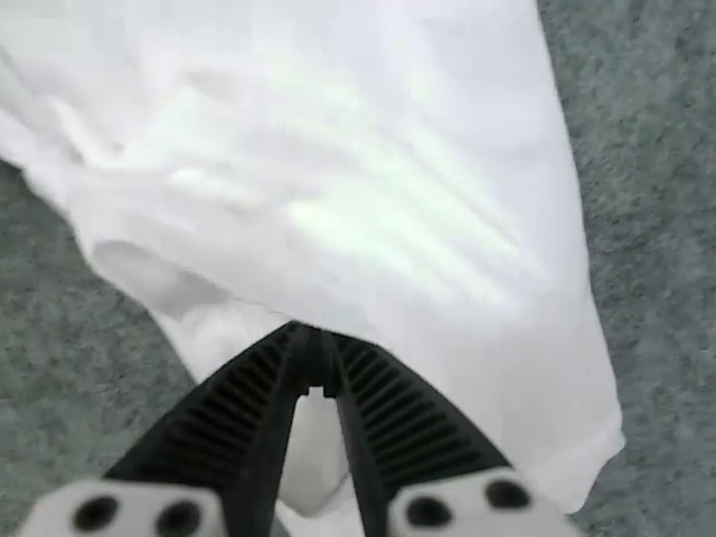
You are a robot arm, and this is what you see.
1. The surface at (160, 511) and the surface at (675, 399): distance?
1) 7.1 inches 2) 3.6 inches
1
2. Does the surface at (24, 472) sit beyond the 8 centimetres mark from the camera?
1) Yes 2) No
1
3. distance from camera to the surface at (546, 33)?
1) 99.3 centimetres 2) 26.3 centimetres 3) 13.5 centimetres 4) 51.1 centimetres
3
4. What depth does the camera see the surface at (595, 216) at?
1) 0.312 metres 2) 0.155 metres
2
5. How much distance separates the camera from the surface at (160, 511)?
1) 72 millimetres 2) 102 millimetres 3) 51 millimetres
1
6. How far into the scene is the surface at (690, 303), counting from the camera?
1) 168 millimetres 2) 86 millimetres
1
